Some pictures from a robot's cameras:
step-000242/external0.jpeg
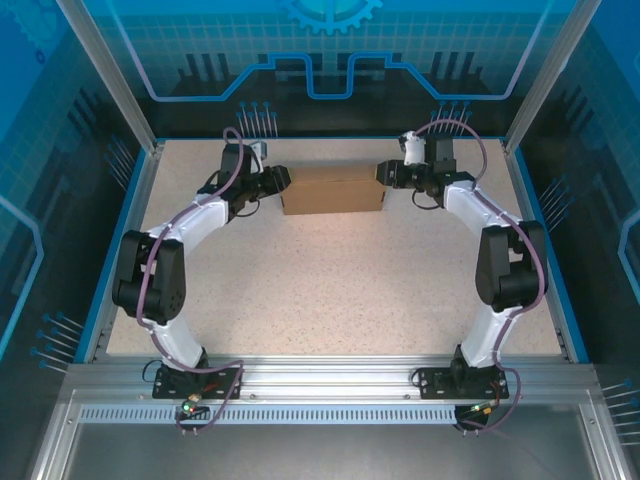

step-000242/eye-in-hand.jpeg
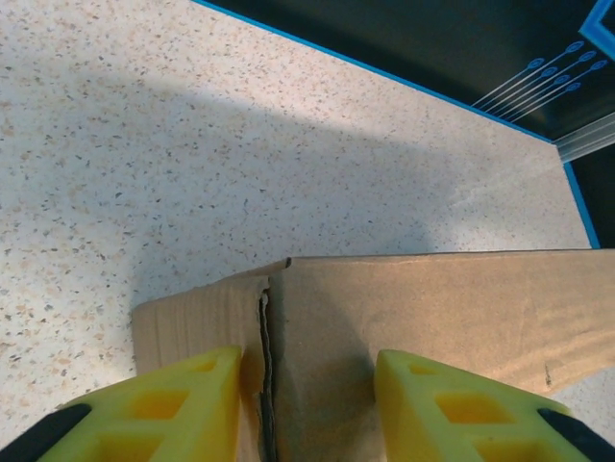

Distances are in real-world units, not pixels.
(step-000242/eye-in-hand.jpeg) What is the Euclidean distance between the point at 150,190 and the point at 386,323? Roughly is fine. It's about 19 cm.
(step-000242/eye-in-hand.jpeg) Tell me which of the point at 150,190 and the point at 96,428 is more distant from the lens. The point at 150,190 lies farther out.
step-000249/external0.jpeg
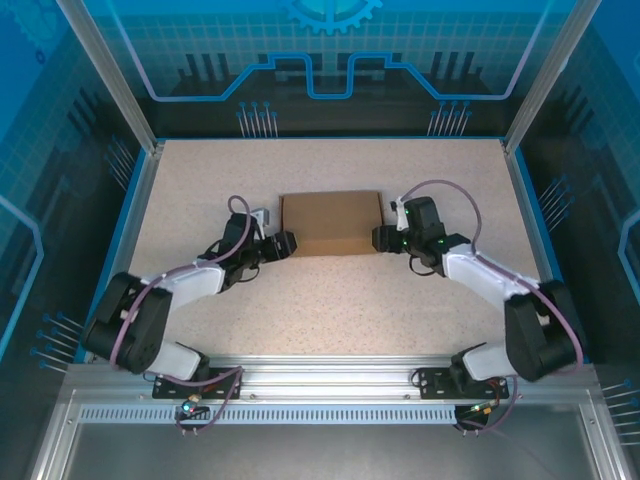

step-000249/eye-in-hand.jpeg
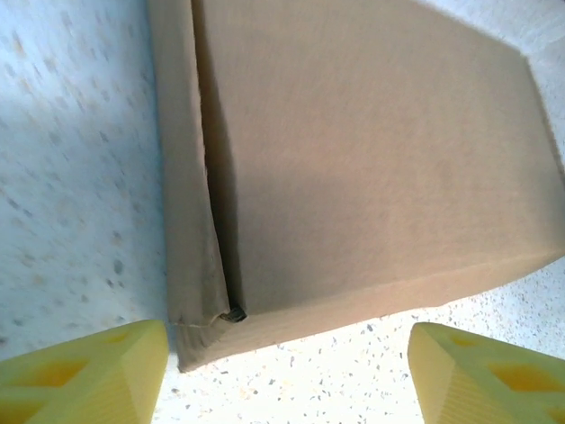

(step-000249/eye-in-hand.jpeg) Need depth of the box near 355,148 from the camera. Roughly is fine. Roughly 14 cm from the viewpoint.
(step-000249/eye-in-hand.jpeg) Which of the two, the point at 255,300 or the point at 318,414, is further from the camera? The point at 318,414 is further away.
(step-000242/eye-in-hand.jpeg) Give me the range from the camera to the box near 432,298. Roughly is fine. Estimated at 12 cm.
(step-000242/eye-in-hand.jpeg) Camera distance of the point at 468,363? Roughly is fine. I'd estimate 12 cm.
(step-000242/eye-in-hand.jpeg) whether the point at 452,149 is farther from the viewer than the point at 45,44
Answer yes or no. Yes
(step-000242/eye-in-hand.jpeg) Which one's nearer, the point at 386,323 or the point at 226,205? Going with the point at 386,323.
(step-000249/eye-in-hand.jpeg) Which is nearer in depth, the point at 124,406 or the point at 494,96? The point at 124,406 sits closer.
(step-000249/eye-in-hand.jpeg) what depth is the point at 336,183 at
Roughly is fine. Estimated at 13 cm.
